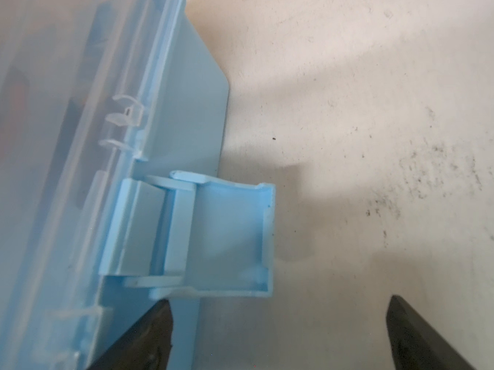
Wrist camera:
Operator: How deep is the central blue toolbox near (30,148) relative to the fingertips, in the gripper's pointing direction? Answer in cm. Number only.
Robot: 0.9
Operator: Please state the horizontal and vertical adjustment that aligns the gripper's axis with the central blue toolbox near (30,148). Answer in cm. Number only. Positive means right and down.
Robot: (-7.5, -6.0)
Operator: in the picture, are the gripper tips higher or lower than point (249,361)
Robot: higher
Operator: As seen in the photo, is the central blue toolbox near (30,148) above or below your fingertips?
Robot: above
